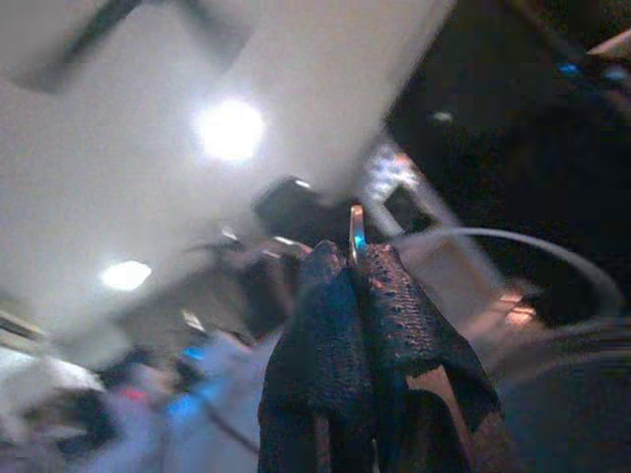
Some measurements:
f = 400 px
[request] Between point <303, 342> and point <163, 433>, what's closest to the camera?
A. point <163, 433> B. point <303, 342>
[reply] B
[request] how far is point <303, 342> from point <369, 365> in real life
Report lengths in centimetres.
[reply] 1.1 centimeters.
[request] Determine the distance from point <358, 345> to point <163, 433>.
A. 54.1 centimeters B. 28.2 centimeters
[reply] A
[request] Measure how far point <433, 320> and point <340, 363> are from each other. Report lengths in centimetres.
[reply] 1.7 centimeters.
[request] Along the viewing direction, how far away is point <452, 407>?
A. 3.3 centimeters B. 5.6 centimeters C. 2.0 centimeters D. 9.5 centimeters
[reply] B
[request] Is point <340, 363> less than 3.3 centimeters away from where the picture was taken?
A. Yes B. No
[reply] B
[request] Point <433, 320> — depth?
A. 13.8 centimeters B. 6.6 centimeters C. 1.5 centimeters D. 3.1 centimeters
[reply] B
